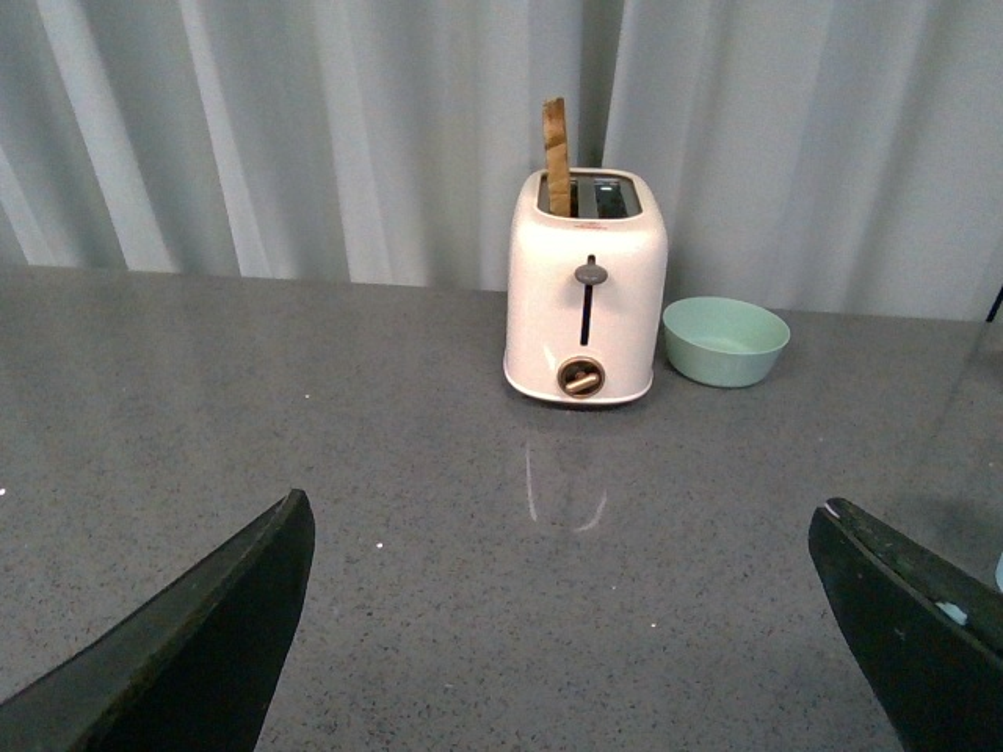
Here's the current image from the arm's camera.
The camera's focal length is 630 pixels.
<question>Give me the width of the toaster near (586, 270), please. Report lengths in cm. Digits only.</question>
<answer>12.4</answer>
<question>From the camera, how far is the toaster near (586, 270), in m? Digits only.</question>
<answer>0.463</answer>
